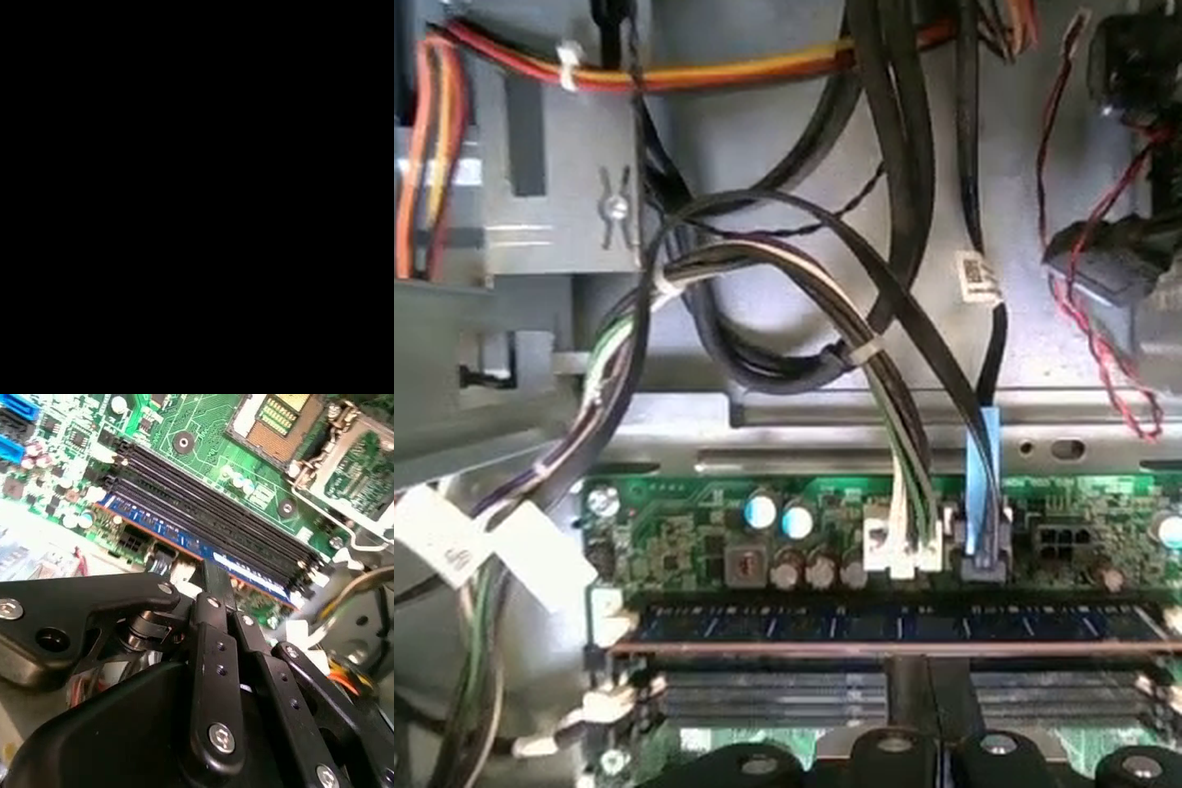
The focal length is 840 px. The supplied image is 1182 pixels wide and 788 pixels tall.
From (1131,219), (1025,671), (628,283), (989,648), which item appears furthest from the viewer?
(628,283)

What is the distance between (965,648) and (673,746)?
0.309ft

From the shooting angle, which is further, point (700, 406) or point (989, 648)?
point (700, 406)

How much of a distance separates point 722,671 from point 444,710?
0.284ft

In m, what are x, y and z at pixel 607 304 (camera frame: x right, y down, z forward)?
(-0.048, -0.024, 0.233)

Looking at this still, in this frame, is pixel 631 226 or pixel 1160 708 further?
pixel 1160 708

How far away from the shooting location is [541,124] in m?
0.179

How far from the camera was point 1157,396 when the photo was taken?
0.726 feet

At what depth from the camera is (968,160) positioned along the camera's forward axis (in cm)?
21.9

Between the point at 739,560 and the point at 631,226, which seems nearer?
the point at 631,226

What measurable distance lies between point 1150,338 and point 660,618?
0.143 m

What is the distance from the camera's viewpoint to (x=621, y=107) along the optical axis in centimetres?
17.5

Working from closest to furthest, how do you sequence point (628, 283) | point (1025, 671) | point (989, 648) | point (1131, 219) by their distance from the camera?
point (1131, 219) → point (989, 648) → point (1025, 671) → point (628, 283)

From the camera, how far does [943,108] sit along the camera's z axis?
223 mm

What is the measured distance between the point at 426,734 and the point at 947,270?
0.654 feet

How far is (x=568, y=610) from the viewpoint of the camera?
0.794 feet

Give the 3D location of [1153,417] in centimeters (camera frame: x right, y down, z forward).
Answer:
(10.0, 0.6, 22.1)

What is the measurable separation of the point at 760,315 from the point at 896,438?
79 millimetres

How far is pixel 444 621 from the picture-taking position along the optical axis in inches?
9.70

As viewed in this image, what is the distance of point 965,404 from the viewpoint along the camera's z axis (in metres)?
0.181

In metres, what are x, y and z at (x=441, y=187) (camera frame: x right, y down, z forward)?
(-0.086, -0.051, 0.220)

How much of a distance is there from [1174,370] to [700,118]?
0.456ft

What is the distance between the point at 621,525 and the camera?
229mm
